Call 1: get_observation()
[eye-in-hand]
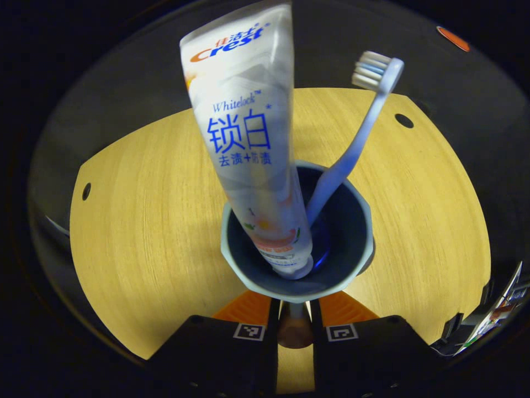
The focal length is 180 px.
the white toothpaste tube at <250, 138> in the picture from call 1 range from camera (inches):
2
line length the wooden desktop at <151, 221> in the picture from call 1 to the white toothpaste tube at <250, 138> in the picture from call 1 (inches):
8
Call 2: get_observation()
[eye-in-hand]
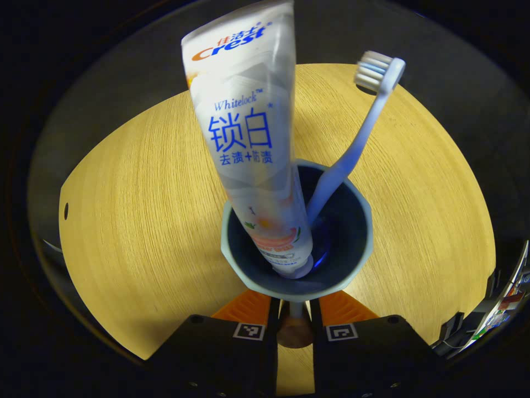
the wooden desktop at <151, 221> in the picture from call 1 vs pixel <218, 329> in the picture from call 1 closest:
pixel <218, 329> in the picture from call 1
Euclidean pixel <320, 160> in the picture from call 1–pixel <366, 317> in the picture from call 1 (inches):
7
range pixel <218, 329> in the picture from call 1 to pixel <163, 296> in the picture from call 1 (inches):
6
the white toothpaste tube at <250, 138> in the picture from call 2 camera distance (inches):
2
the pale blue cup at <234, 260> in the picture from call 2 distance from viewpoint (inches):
3
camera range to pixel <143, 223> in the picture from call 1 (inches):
7
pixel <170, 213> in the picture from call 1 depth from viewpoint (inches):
7
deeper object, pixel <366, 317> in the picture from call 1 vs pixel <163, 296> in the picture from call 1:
pixel <163, 296> in the picture from call 1
